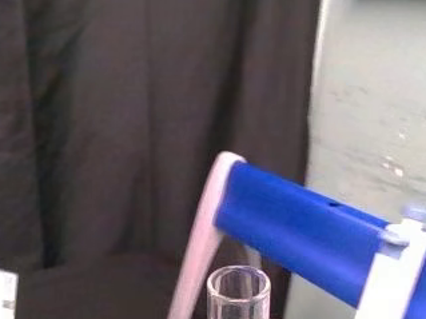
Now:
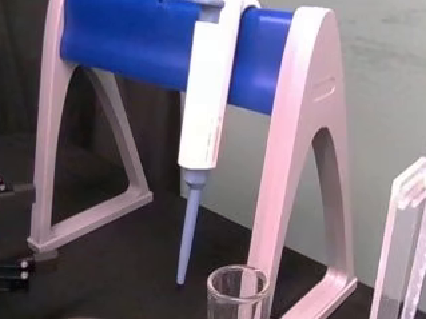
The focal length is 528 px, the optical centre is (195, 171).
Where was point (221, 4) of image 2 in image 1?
[406, 244]
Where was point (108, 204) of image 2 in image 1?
out of view
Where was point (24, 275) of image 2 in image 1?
out of view
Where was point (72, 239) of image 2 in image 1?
out of view
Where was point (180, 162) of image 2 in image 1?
out of view
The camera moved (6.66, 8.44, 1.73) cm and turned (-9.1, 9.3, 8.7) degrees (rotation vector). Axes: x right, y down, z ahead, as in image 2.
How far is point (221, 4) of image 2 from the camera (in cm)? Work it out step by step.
In image 1: (406, 244)
Lens distortion: small
Without the rotation = (406, 244) rotated by (9.1, -9.3, -8.7) degrees = (313, 134)
Disparity in y = 134 − 4 = 130 px
Pixels from centre = 134 − 171 = -37 px
Depth = (focal length × move down − pixels from centre × move ahead) / disparity = (528 × 8.44 − (-37) × 1.73) / 130 = (4456.32 − (-64.01)) / 130 = 4520.33 / 130 = 34.8 cm
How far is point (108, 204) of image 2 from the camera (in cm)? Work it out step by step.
In image 1: out of view, so can't triangulate
Depth ≈ 65.5 cm
